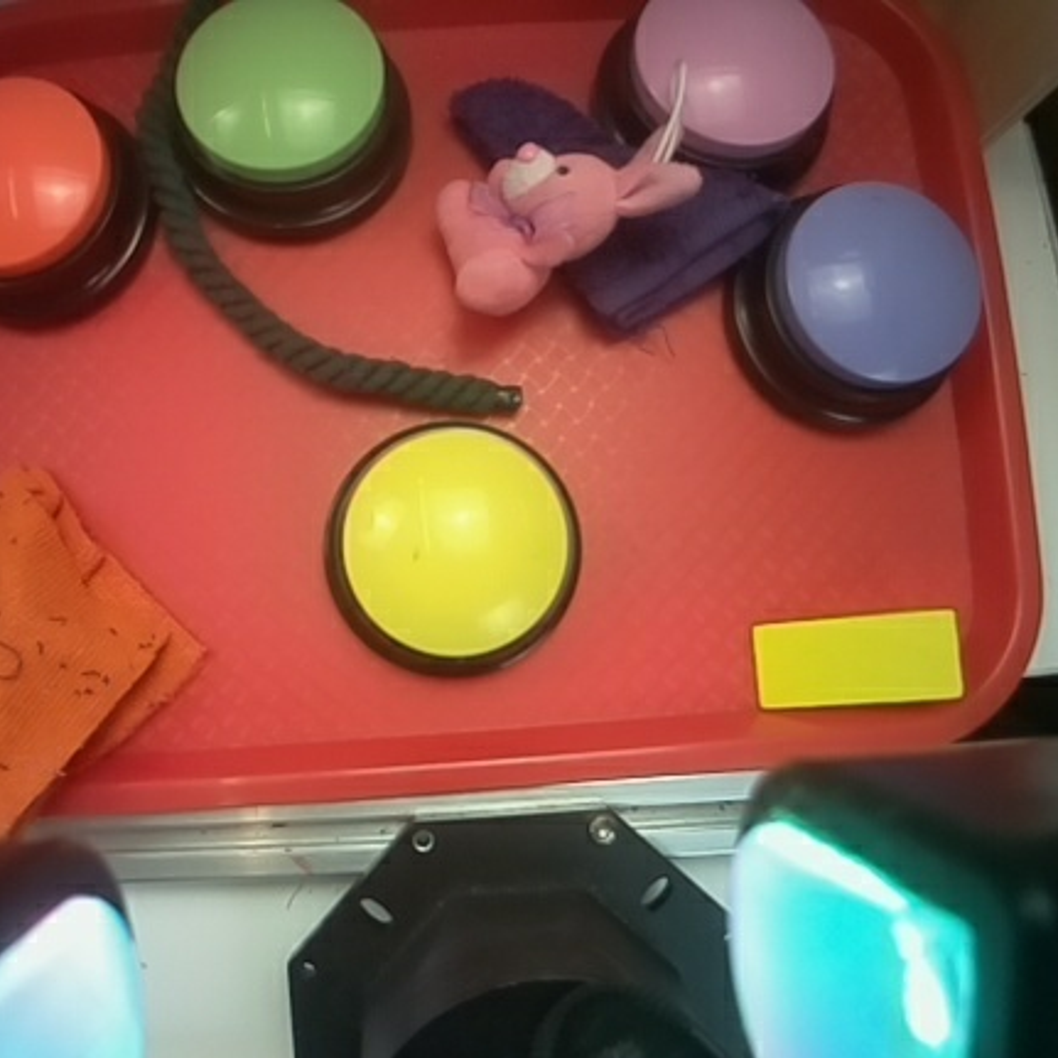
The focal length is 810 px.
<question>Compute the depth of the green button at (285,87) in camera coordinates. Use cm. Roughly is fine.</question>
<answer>About 26 cm from the camera.</answer>
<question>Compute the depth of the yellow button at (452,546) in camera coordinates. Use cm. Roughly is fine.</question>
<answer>About 25 cm from the camera.</answer>
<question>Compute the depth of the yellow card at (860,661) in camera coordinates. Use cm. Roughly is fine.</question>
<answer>About 28 cm from the camera.</answer>
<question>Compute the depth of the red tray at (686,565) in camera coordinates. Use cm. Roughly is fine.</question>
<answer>About 29 cm from the camera.</answer>
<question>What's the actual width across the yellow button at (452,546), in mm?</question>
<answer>About 82 mm, judging by the image.</answer>
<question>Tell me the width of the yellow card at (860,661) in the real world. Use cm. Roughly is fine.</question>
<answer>I'd estimate 3 cm.</answer>
